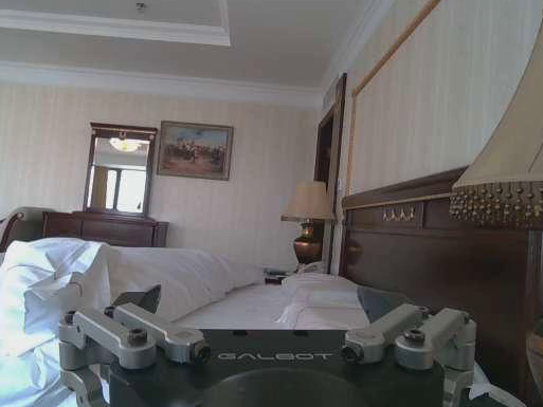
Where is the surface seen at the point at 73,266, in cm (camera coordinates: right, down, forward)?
(-49.8, 16.1, 101.0)

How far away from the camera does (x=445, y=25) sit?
5.517ft

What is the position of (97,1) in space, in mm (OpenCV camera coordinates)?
(-1401, -1636, 3221)

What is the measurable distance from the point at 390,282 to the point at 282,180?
9.115ft

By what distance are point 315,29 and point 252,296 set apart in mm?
2191

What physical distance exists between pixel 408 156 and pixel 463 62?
0.516 meters

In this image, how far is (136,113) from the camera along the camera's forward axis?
4519 mm

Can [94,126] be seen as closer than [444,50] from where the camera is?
No

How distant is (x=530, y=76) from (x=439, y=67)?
4.106ft

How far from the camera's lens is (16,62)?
4410mm

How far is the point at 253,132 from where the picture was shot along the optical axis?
4.592 metres

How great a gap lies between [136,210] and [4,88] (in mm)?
2068

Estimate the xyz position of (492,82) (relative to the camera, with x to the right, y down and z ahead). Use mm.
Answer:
(678, -372, 1316)

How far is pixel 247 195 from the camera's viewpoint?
4556 millimetres

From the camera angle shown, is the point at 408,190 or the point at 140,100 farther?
the point at 140,100

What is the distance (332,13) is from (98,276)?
104.06 inches

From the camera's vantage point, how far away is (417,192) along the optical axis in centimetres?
167.8

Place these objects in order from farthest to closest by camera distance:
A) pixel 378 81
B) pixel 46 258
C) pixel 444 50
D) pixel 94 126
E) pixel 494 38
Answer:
pixel 94 126, pixel 378 81, pixel 444 50, pixel 494 38, pixel 46 258

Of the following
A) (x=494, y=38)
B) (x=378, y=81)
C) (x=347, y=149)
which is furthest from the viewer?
(x=347, y=149)

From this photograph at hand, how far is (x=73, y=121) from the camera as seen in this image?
4471mm

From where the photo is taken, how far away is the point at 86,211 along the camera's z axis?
4193mm

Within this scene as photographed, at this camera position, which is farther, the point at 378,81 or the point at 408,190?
the point at 378,81

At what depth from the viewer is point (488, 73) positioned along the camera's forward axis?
1342 mm
